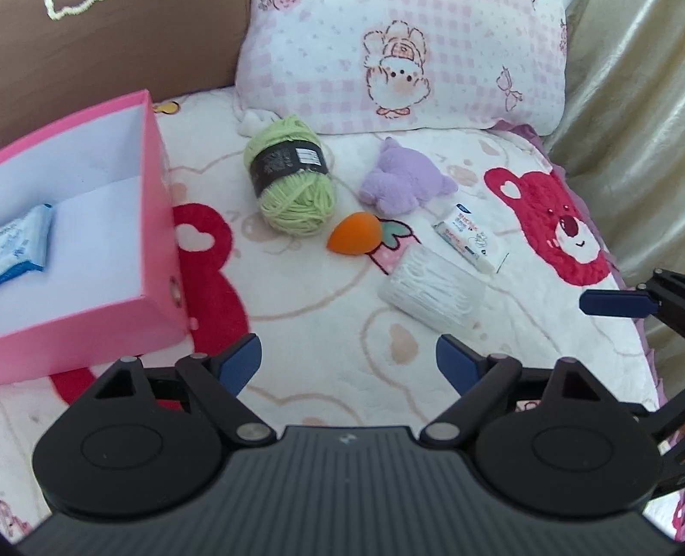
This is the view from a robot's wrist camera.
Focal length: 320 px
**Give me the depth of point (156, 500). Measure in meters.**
~0.04 m

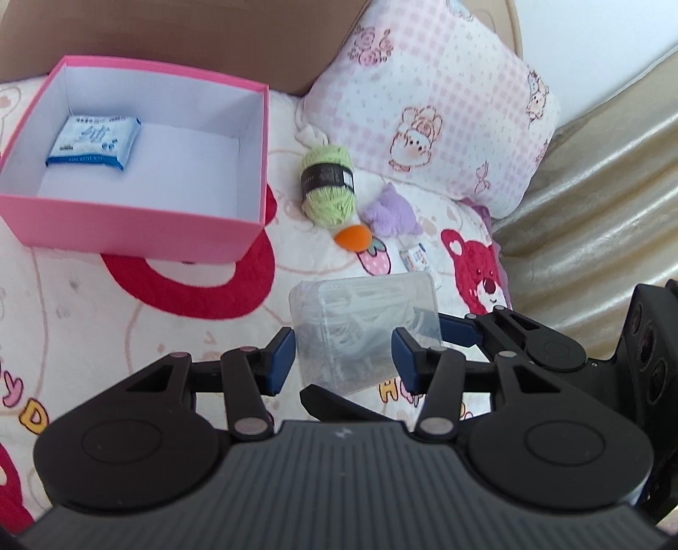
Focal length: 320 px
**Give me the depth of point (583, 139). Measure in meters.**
~0.73 m

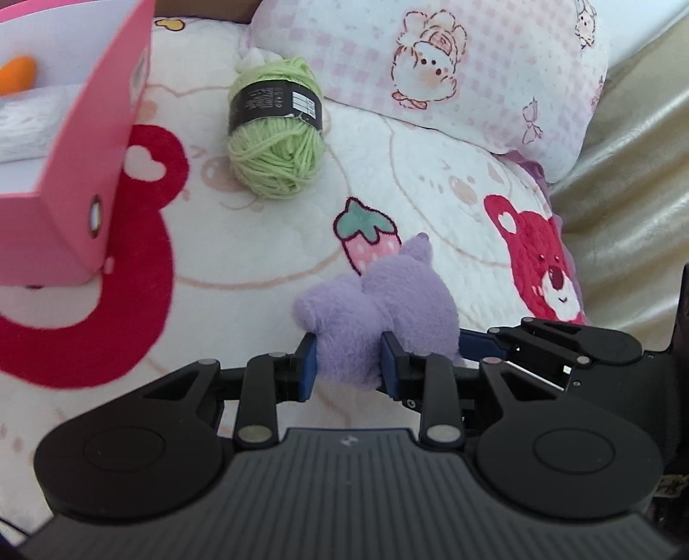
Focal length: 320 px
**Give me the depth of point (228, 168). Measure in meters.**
~0.24 m

